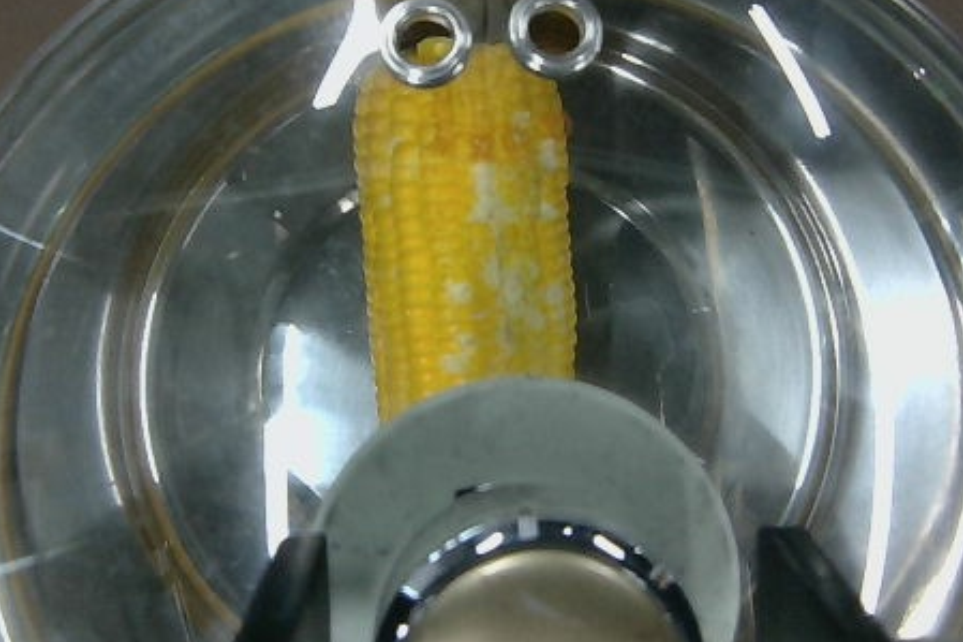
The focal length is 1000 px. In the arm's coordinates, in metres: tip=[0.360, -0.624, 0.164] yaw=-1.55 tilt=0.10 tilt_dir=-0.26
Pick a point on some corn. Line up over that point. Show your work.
Corn: pixel (464, 172)
Spot straight below the gripper: (538, 574)
Error right in the picture ≈ -0.009 m
Error up in the picture ≈ 0.067 m
Picture right, in the arm's axes = (cos(yaw), sin(yaw)) = (cos(-1.55), sin(-1.55)) = (0.021, -1.000)
Picture up, in the arm's axes = (-sin(yaw), cos(yaw)) = (1.000, 0.021)
Move = error right × picture right + error up × picture up = -0.009 × (0.021, -1.000) + 0.067 × (1.000, 0.021) = (0.067, 0.010) m
Goal = tip + move = (0.360, -0.624) + (0.067, 0.010) = (0.427, -0.614) m
Length of the move = √(0.067² + 0.010²) = 0.068 m
Lined up to begin with (within 0.02 m)? 0.068 ≥ 0.02, so no
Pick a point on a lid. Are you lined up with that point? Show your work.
Lid: pixel (839, 280)
Spot straight below the gripper: (538, 574)
Error right in the picture ≈ 0.083 m
Error up in the picture ≈ 0.039 m
Picture right, in the arm's axes = (cos(yaw), sin(yaw)) = (cos(-1.55), sin(-1.55)) = (0.021, -1.000)
Picture up, in the arm's axes = (-sin(yaw), cos(yaw)) = (1.000, 0.021)
Move = error right × picture right + error up × picture up = 0.083 × (0.021, -1.000) + 0.039 × (1.000, 0.021) = (0.041, -0.082) m
Goal = tip + move = (0.360, -0.624) + (0.041, -0.082) = (0.401, -0.706) m
Length of the move = √(0.041² + (-0.082)²) = 0.092 m
Lined up (within 0.02 m)? 0.092 ≥ 0.02, so no
